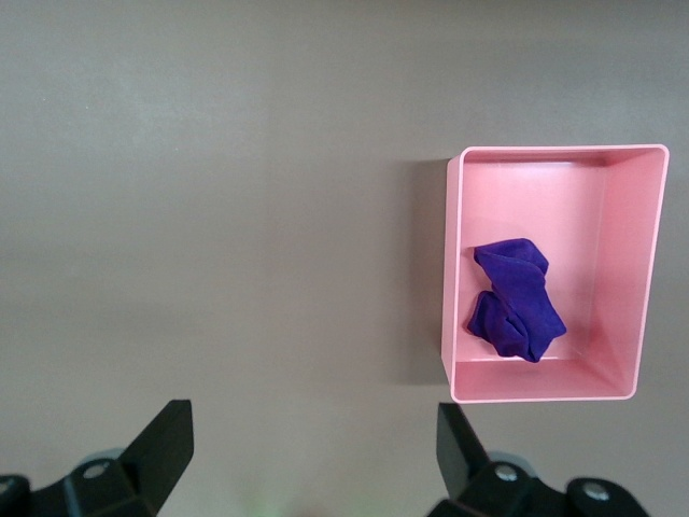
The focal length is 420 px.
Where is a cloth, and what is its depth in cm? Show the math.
Location: (517, 303)
Endpoints: (493, 243), (525, 359)
Span in pixels = sqrt((525 - 493)**2 + (359 - 243)**2) = 120 px
True span ~ 16.5 cm
Distance from the camera = focal length * true span / span in pixels = 420 * 16.5 / 120 = 57.8 cm
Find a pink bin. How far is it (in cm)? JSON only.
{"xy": [634, 269], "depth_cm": 52.1}
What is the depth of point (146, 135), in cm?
55.9
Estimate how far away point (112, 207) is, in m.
0.578
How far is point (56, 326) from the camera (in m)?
0.613
